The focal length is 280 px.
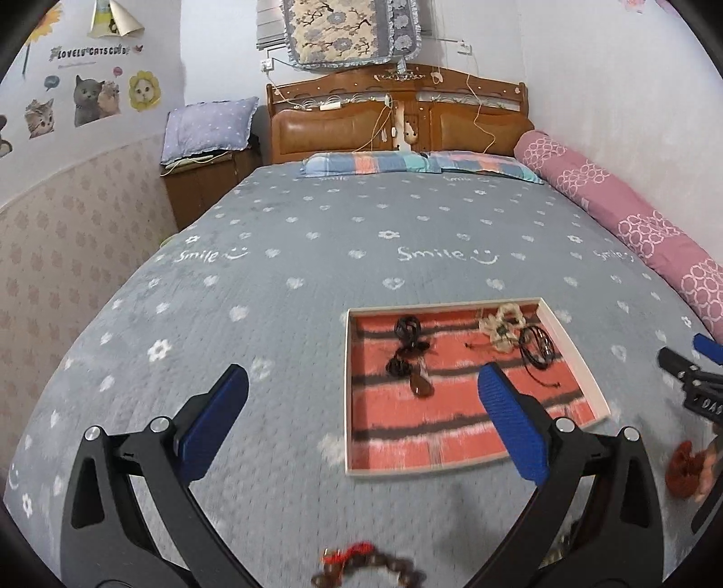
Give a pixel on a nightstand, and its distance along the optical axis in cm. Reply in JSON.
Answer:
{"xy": [204, 181], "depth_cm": 146.8}

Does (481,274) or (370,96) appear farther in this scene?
(370,96)

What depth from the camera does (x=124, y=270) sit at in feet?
3.796

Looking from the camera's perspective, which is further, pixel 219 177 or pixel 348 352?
pixel 219 177

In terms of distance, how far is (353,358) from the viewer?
1.234 feet

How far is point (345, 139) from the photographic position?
1.537 m

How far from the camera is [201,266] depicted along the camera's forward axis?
606 millimetres

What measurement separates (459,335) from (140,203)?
5.991ft

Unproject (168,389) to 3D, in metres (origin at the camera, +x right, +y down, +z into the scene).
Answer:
(-0.282, 0.147, 0.317)

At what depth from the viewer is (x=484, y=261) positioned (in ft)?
1.920

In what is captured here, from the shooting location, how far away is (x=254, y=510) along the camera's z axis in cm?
20.3

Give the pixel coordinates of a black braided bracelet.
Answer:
[537, 346]

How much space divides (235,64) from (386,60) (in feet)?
3.515

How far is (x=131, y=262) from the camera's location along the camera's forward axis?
1.214 meters

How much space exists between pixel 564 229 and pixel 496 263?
0.434 metres

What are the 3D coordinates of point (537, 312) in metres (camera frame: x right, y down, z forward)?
(0.307, 0.042, 0.416)

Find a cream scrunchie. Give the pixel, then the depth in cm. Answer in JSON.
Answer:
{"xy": [502, 326], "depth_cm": 38.1}

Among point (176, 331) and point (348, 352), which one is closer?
point (348, 352)

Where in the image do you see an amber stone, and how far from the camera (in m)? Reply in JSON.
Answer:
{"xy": [419, 385], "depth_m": 0.328}

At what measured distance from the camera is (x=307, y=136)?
1543mm

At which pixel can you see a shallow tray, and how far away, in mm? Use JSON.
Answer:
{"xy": [347, 389], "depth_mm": 302}

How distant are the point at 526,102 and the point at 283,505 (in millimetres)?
2327

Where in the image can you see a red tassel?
(357, 550)
